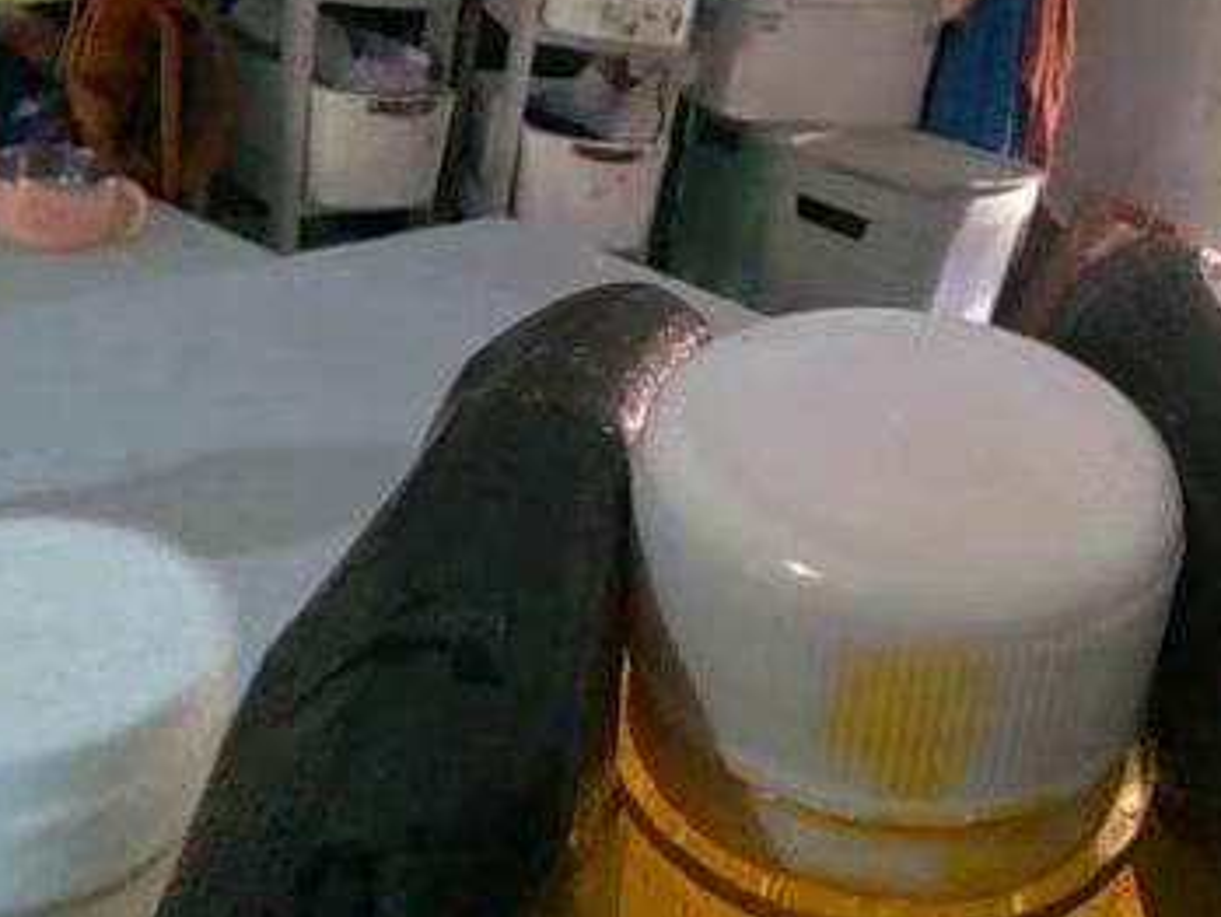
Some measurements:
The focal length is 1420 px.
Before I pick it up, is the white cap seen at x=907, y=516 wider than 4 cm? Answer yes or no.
No
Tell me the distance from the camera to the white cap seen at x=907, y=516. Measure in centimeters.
Roughly 6.7 cm
